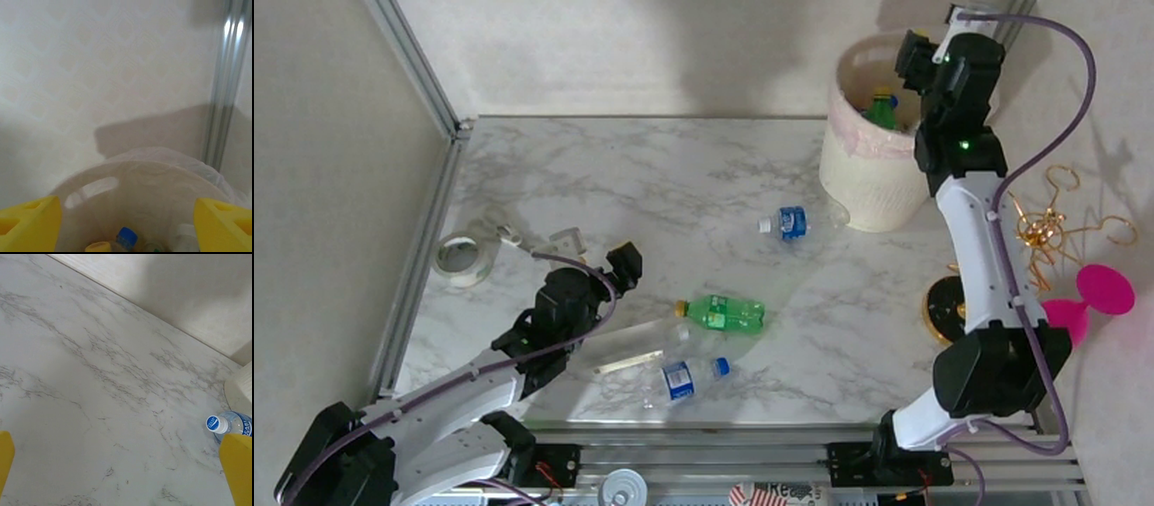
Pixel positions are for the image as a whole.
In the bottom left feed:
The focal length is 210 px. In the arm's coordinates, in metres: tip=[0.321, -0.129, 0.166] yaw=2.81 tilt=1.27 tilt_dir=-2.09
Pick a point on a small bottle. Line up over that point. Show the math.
Small bottle: at (239, 425)
Going straight down, the gripper lands at: (33, 497)
Error right in the picture ~ 0.309 m
Error up in the picture ~ 0.138 m
Picture right, in the arm's axes = (cos(yaw), sin(yaw)) = (cos(2.81), sin(2.81)) = (-0.946, 0.326)
Picture up, in the arm's axes = (-sin(yaw), cos(yaw)) = (-0.326, -0.946)
Move = error right * picture right + error up * picture up = 0.309 * (-0.946, 0.326) + 0.138 * (-0.326, -0.946) = (-0.337, -0.030) m
Goal = tip + move = (0.321, -0.129) + (-0.337, -0.030) = (-0.016, -0.159) m
Distance to move = sqrt((-0.337)**2 + (-0.030)**2) = 0.338 m
Lined up before the move (within 0.02 m)? 0.338 >= 0.02, so no
